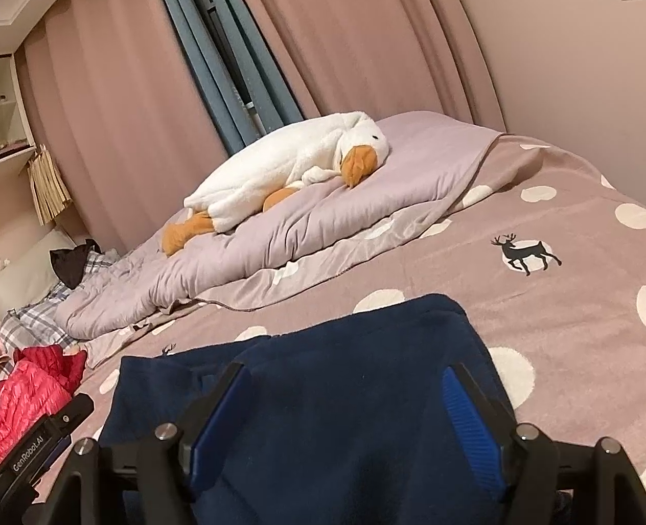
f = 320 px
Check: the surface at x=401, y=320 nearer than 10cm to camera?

No

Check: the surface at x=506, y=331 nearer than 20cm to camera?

No

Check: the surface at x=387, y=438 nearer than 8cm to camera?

No

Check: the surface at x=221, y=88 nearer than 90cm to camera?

No

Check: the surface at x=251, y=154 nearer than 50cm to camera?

No

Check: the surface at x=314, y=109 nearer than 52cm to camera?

No

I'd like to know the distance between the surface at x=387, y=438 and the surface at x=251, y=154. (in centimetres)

77.5cm

